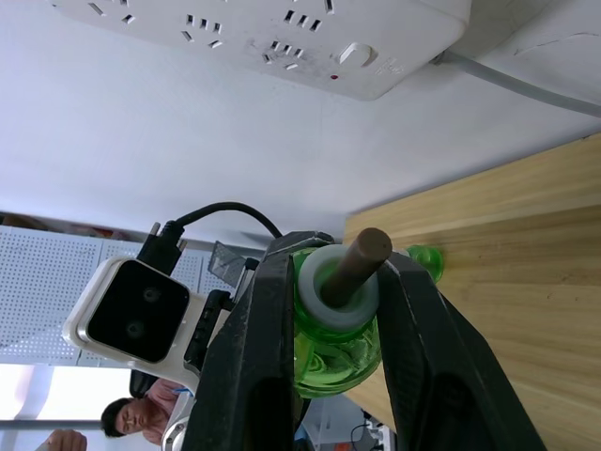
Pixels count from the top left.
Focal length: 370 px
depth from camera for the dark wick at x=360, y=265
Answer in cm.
roughly 7.3 centimetres
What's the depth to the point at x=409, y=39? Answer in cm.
roughly 16.4 centimetres
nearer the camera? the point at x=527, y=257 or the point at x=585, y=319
the point at x=585, y=319
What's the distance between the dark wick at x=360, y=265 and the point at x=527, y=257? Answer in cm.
roughly 30.0 centimetres
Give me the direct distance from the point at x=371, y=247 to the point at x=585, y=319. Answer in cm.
roughly 27.1 centimetres
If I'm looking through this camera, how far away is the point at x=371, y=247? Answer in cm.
roughly 7.0 centimetres
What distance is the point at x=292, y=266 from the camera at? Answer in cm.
roughly 8.9 centimetres
